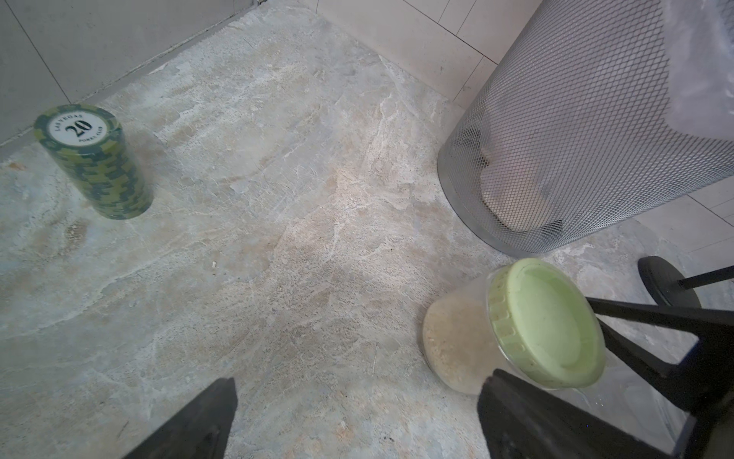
Do you know how far the fingertips are from the moldy rice at (444,358), in mm? A rough figure will do. Say it as you would aloud.
Answer:
One hundred forty-seven millimetres
